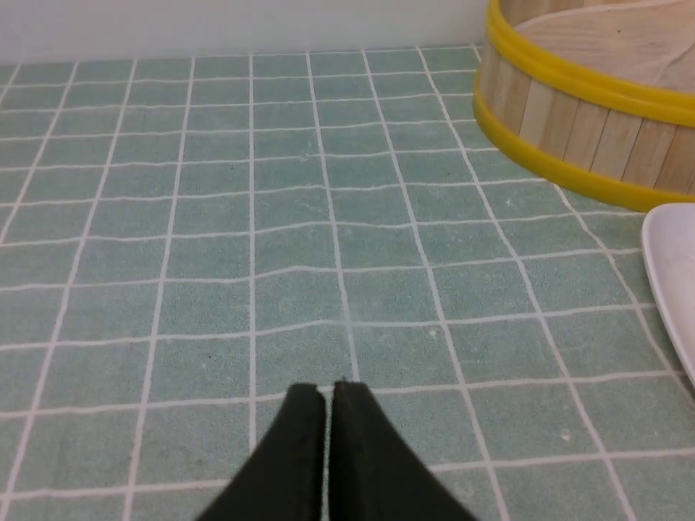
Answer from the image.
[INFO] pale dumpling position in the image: Pale dumpling not visible
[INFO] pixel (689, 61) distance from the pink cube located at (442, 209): Not in the image
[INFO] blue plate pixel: Not visible
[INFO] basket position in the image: (607, 138)
